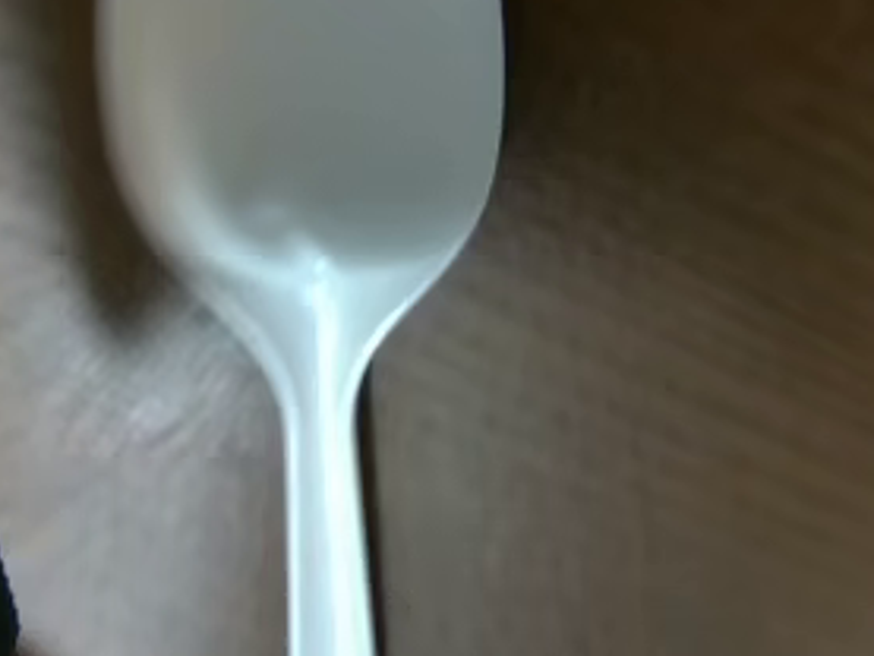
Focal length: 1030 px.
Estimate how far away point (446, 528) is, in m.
0.13
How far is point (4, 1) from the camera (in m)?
0.10
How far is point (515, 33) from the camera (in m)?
0.10
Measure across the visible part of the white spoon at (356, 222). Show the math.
Real size ~ 3.6 cm
Edges: (140, 222), (474, 222)
Size in the image = 474 - 140 = 334 px
